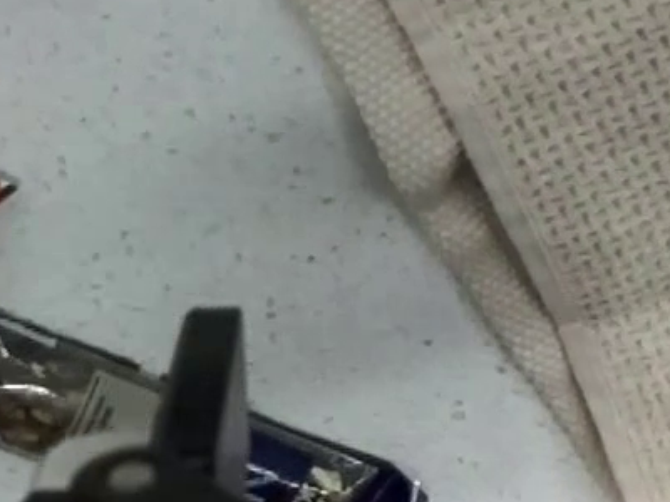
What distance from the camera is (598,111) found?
27.4cm

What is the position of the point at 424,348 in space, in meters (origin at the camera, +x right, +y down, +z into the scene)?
(0.024, 0.026, 0.322)

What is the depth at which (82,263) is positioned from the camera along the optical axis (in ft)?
1.030

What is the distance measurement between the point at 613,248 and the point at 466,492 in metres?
0.093

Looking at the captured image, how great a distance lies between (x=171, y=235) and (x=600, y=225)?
10.5 centimetres

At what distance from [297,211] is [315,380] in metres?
0.054

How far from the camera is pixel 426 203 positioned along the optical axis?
294 millimetres

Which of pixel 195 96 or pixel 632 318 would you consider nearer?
pixel 195 96

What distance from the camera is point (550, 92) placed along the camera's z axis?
10.71 inches

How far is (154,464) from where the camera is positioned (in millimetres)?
115

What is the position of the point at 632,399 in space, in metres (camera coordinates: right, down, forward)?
(0.078, 0.039, 0.324)

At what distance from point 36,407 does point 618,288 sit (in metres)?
0.153

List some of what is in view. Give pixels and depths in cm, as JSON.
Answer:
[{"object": "snack bar", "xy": [5, 377], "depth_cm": 32.0}]

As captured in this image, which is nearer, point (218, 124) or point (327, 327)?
point (218, 124)

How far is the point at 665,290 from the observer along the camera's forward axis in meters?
0.304

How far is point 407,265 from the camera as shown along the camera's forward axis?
1.010ft

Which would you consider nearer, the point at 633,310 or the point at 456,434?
the point at 633,310

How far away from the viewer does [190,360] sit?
14.3 cm
